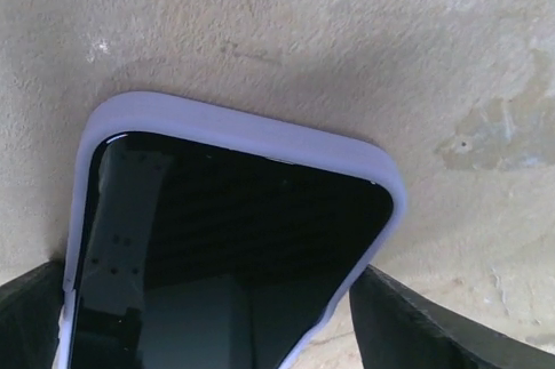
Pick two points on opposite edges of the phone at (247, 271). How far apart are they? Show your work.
Actual size ≈ 7.6 cm
Opposite edges: (69, 246), (350, 286)
Apparent size = √((350 − 69)² + (286 − 246)²) = 284 px
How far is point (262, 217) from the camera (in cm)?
11.8
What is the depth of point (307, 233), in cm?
12.2
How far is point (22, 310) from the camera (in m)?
0.115
